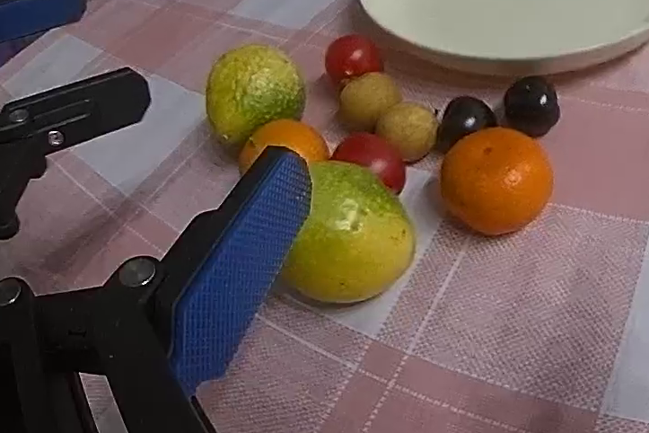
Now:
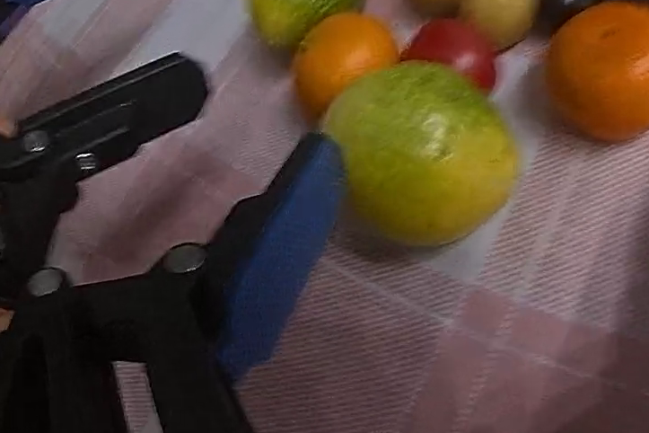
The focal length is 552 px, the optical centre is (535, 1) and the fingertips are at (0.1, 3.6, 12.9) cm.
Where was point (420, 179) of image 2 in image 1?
[336, 246]
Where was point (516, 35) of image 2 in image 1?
[422, 151]
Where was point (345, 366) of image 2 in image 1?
[258, 397]
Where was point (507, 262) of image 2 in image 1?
[403, 323]
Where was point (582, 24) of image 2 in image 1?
[470, 143]
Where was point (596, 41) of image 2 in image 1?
[479, 155]
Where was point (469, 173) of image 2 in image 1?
[374, 246]
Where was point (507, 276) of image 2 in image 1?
[403, 334]
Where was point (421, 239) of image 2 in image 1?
[333, 296]
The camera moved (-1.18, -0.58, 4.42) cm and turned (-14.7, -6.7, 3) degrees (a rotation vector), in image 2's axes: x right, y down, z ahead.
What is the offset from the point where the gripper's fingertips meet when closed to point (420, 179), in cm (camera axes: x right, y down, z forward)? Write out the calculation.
In image 1: (336, 246)
Lens distortion: too large to triangulate
Depth by eye ≈ 11.9 cm
Right of the camera ≈ -2.6 cm
Down from the camera ≈ 4.1 cm
From the fingertips = (right, down, depth) - fingertips = (-2.6, 4.1, 11.9) - (0.1, 3.6, 12.9) = (-2.7, 0.5, -1.0) cm
Would closing now pinch that exact spot? maybe
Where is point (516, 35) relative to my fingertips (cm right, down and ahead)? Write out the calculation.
In image 1: (422, 151)
Lens distortion: too large to triangulate
Depth by eye ≈ 18.0 cm
Right of the camera = (x - centre x) * depth / focal length = (516 - 535) * 18.0 / 552 = -0.6 cm
Down from the camera = (y - centre y) * depth / focal length = (35 - 1) * 18.0 / 552 = 1.1 cm
From the fingertips = (right, down, depth) - fingertips = (-0.6, 1.1, 18.0) - (0.1, 3.6, 12.9) = (-0.7, -2.5, 5.1) cm
Would closing now pinch that exact spot? no
